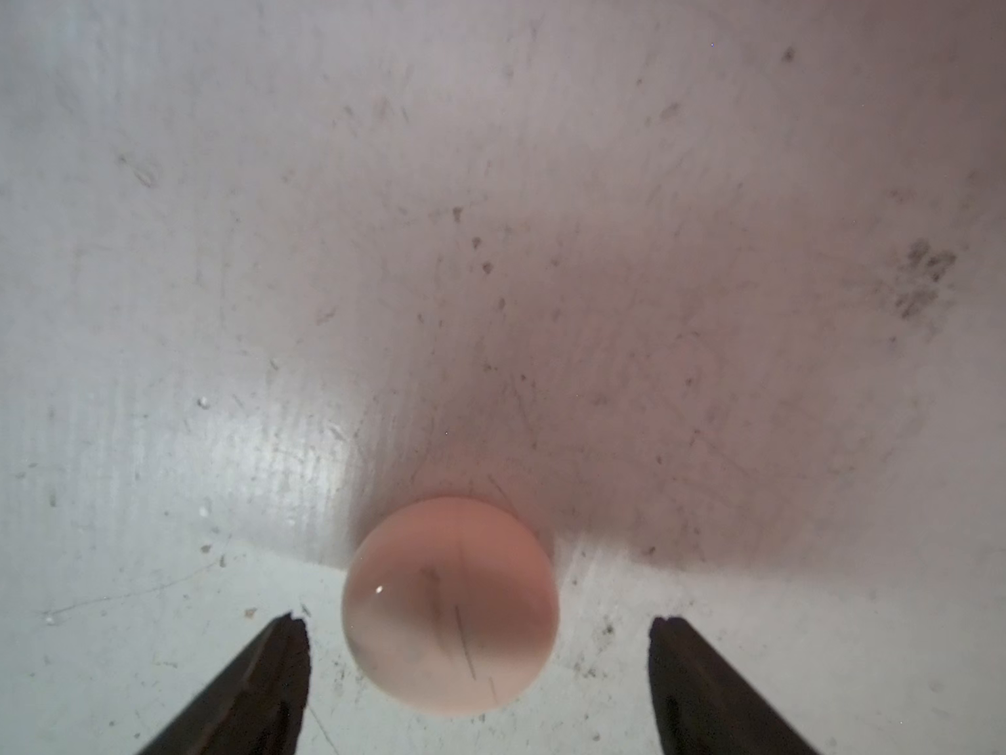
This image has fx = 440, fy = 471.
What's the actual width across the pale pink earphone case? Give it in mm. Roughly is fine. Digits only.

48

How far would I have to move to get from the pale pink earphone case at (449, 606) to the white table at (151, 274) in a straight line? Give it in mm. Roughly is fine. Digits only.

89

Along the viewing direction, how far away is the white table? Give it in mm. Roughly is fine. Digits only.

91

